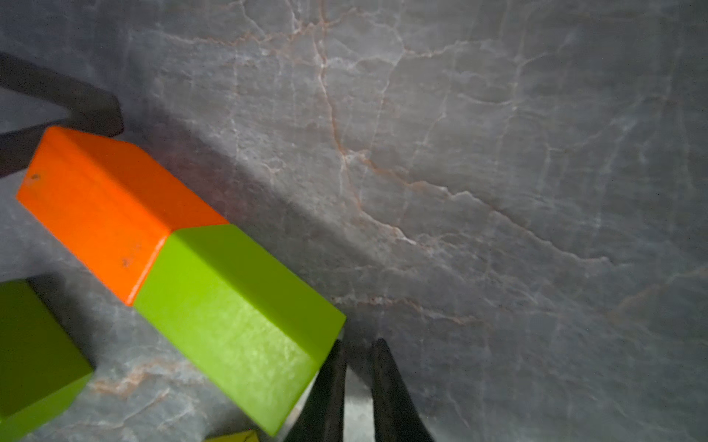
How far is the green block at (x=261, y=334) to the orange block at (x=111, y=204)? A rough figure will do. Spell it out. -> Six centimetres.
